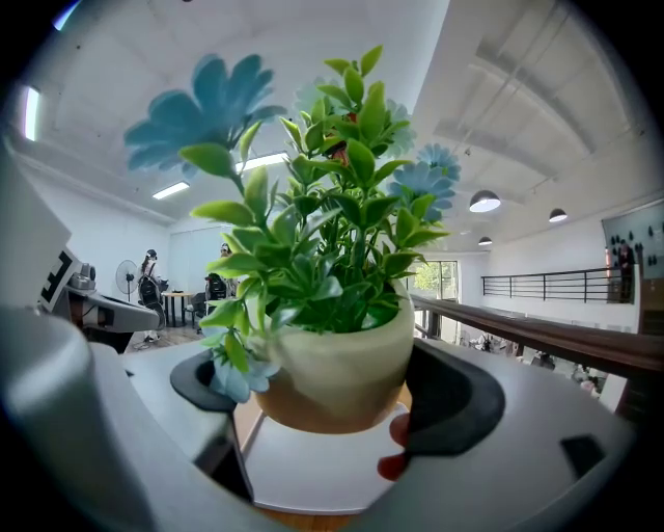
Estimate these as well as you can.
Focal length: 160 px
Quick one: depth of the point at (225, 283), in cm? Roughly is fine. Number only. 182
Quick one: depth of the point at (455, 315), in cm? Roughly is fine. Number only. 62
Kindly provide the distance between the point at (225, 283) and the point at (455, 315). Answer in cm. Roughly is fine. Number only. 229
